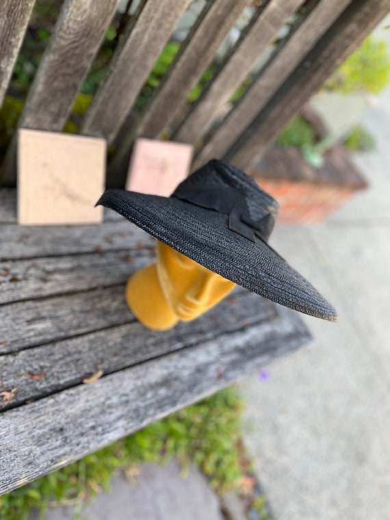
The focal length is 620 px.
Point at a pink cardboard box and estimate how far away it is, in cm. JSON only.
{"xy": [158, 166], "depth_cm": 156.0}
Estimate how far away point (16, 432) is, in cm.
102.9
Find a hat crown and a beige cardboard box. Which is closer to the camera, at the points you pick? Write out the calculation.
Hat crown: at (231, 198), depth ≈ 107.5 cm
Beige cardboard box: at (59, 178), depth ≈ 135.9 cm
Comparison: 107.5 < 135.9
Answer: hat crown
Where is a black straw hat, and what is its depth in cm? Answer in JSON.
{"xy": [224, 233], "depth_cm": 98.7}
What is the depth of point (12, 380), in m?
1.077
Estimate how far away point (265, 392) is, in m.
1.940
